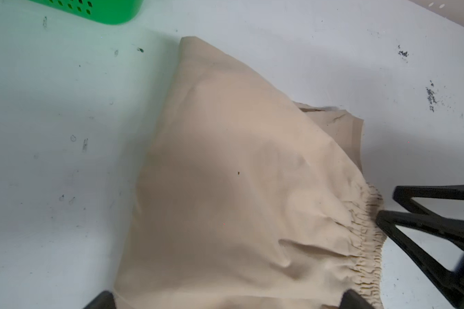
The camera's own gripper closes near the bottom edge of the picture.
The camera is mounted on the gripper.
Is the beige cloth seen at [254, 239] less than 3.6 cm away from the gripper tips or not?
Nope

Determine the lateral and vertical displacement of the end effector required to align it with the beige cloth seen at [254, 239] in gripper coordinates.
Right 2.3 cm, then down 3.8 cm

